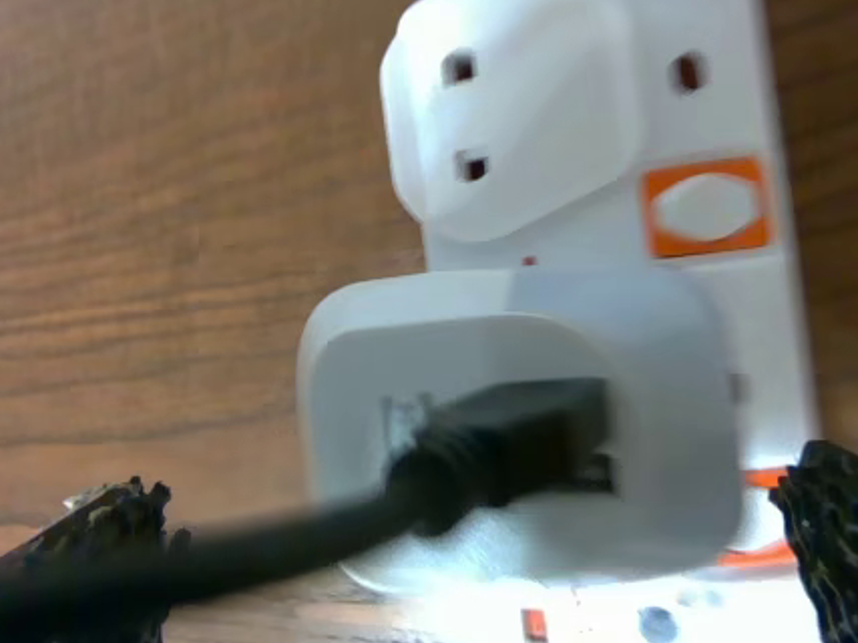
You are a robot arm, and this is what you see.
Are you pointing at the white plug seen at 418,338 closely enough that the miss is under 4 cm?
Yes
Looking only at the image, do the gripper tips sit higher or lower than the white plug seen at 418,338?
Lower
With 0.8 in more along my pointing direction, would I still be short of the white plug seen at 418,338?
No
